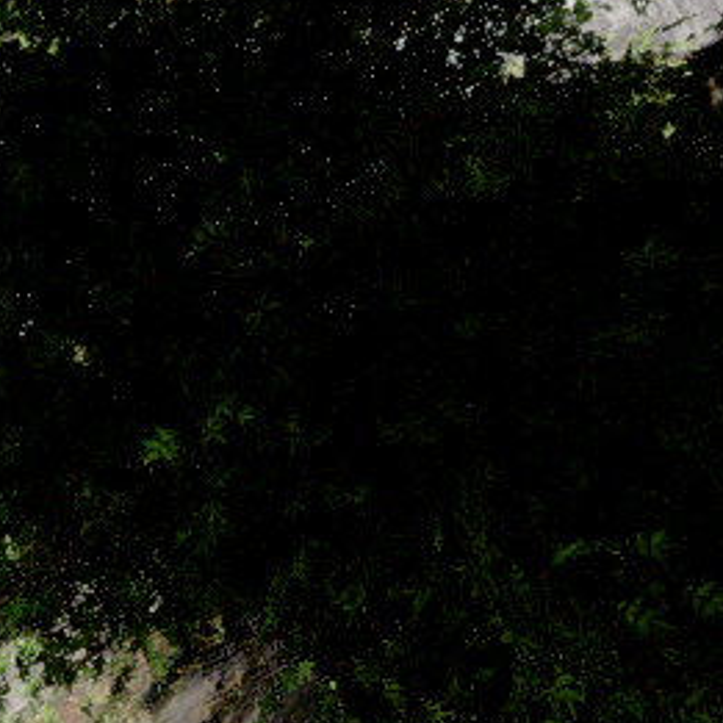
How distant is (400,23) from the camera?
113 inches

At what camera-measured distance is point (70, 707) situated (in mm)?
20795

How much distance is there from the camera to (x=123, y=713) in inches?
753

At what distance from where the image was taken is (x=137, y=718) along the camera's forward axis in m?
18.6

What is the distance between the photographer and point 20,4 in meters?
3.15
